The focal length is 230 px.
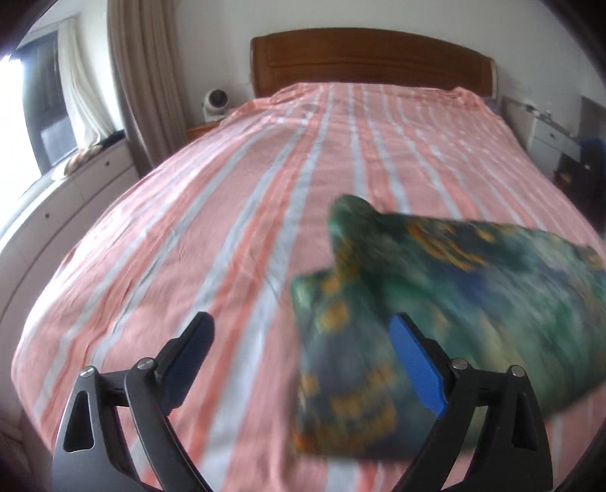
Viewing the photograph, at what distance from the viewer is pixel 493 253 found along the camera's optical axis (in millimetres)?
241

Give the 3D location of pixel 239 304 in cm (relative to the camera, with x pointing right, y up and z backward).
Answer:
(-6.8, -6.1, -25.1)

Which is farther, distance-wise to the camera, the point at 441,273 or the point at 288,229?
the point at 288,229

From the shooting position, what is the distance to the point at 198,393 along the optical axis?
0.188m

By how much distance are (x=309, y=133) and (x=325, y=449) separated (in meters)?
0.751

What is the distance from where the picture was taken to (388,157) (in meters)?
0.521

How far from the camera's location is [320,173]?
0.459m

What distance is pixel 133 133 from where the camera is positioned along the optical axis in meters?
1.210

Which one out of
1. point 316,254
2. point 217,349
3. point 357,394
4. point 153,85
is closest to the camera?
point 357,394

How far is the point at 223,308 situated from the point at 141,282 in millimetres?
137

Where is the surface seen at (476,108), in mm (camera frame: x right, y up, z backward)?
(1045, 833, -893)

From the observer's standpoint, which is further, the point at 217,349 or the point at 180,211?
the point at 180,211

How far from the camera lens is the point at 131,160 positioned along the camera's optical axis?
1.315 m

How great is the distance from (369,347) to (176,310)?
8.73 inches

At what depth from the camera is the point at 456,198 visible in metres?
0.385

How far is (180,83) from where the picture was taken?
4.620ft

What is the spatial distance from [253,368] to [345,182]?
1.189 feet

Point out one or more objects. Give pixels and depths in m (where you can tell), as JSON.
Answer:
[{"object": "striped bed", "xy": [246, 212], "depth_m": 0.368}, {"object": "small white fan", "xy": [216, 102], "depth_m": 1.418}, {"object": "green garment", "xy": [436, 303]}, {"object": "wooden headboard", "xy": [371, 61], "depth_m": 1.056}]
